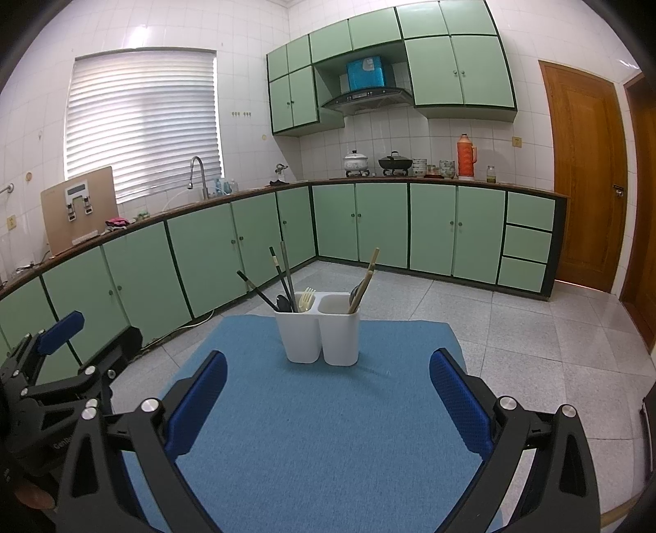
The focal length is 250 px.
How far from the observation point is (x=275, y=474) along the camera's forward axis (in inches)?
9.90

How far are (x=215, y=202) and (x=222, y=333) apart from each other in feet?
3.908

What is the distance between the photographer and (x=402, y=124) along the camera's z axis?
194.9 cm

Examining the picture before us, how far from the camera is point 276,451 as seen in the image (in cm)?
28.7

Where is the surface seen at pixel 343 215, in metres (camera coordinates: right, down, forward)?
(0.132, -0.547, 2.121)

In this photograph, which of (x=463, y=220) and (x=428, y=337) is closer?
(x=428, y=337)

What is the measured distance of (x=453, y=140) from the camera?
5.742ft

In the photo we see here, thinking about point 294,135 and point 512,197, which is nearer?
point 512,197

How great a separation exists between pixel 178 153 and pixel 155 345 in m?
1.482

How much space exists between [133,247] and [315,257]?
1.702 meters

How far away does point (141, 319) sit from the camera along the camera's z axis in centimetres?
118.3

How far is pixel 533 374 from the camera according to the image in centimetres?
83.0

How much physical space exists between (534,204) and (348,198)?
4.775 feet

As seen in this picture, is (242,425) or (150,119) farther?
(150,119)

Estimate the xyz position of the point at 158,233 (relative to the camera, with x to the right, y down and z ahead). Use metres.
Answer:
(-0.987, -0.269, 1.202)

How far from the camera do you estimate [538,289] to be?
4.388 ft

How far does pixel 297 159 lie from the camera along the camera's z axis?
2702mm

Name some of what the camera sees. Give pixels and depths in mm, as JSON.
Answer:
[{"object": "blue mat", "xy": [320, 430], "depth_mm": 320}, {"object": "white two-compartment utensil holder", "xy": [318, 333], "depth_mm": 438}, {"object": "tiled floor", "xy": [533, 327], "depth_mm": 1131}]
